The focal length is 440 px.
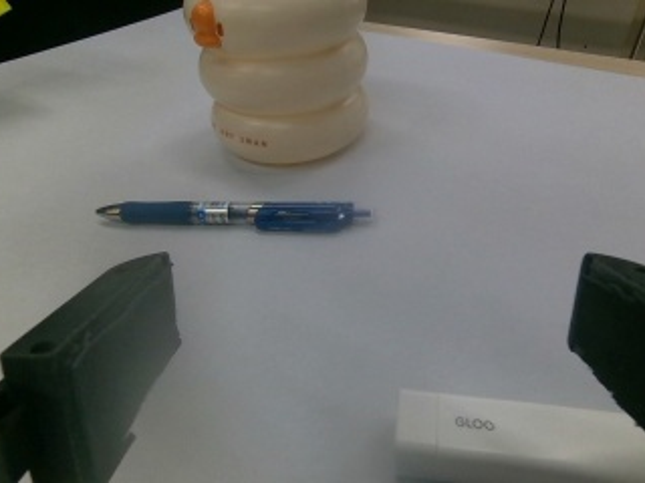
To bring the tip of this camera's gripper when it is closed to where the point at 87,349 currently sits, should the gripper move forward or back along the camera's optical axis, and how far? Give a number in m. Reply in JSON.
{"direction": "back", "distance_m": 0.054}

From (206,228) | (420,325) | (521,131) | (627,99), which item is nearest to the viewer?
(420,325)

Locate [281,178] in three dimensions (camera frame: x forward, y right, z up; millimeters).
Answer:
(261, -24, 38)

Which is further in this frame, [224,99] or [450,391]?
[224,99]

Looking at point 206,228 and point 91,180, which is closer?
point 206,228

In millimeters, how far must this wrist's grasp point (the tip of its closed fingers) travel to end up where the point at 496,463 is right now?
63

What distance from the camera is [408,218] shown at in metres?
0.224

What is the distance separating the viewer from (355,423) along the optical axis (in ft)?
0.473

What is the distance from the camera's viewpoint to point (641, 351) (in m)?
0.074

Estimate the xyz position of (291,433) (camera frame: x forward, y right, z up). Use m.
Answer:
(0.143, -0.010, -0.063)

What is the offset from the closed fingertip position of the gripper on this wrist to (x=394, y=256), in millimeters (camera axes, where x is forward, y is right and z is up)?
(91, 22, -1)

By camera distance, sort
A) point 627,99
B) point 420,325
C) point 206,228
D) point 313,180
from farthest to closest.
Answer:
point 627,99
point 313,180
point 206,228
point 420,325

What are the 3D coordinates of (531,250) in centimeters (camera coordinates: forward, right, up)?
(19.9, 9.6, -0.4)

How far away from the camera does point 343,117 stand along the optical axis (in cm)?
26.2

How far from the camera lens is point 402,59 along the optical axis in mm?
396

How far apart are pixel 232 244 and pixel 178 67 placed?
0.936 feet

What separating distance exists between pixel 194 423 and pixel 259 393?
23 mm

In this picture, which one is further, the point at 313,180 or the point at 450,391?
the point at 313,180

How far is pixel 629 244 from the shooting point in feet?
0.645

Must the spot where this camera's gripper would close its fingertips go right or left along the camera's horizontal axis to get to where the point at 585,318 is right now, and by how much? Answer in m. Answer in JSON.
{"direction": "right", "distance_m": 0.043}

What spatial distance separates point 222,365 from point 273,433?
0.035 metres

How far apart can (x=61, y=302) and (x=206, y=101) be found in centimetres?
21.6

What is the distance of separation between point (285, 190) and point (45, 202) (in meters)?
0.144

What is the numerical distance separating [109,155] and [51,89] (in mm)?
172

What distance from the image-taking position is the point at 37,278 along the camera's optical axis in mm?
211

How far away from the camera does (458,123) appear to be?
297 millimetres

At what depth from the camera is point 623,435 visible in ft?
0.368
